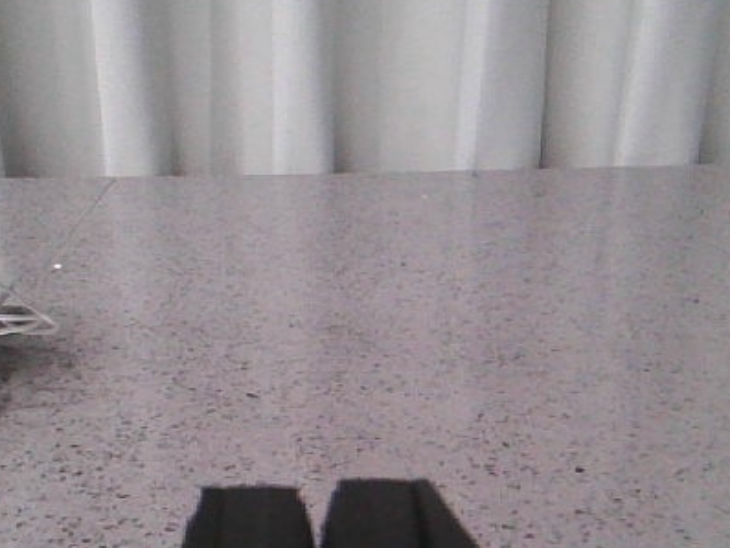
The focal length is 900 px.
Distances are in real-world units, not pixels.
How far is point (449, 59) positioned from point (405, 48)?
3.5cm

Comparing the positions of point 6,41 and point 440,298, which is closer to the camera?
point 440,298

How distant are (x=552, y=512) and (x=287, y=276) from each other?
0.233 metres

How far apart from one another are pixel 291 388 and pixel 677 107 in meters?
0.467

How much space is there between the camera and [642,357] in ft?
1.312

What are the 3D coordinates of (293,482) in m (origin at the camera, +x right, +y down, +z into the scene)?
(-0.024, 0.071, 0.303)

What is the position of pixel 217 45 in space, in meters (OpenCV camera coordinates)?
(-0.113, -0.176, 0.697)

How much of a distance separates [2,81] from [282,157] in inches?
8.58

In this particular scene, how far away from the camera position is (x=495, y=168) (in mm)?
716

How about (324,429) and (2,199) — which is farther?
(2,199)

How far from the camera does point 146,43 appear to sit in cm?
66.5

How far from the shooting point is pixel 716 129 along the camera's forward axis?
0.736 meters

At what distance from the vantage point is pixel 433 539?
0.304ft

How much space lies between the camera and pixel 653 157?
72.4 cm

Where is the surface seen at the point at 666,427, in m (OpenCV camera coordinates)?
(0.111, 0.057, 0.345)

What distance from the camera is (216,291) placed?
18.32 inches

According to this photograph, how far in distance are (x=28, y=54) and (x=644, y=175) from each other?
471 millimetres

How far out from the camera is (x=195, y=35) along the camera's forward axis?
691mm

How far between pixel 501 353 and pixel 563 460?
86 mm

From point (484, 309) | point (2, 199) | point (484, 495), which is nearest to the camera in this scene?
point (484, 495)

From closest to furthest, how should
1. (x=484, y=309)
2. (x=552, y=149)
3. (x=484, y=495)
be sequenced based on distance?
(x=484, y=495) < (x=484, y=309) < (x=552, y=149)

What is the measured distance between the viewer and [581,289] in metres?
0.473

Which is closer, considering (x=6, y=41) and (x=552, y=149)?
(x=6, y=41)
